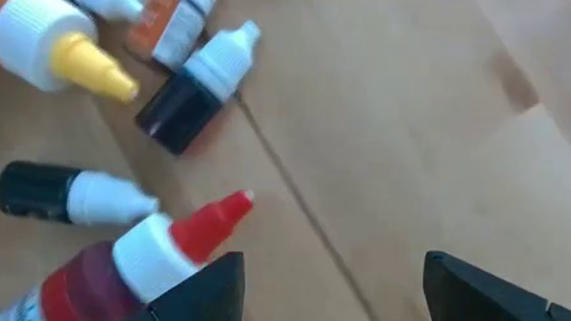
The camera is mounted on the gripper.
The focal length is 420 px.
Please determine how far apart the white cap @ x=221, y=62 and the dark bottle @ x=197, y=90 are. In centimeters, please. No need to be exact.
Around 1 centimeter
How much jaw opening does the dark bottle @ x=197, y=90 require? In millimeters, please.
Around 17 millimeters
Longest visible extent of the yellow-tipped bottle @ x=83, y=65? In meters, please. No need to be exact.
Around 0.03 meters
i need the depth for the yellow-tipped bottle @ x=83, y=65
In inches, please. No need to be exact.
Around 5 inches
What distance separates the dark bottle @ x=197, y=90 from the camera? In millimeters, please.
Around 130 millimeters
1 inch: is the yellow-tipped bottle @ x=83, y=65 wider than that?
No
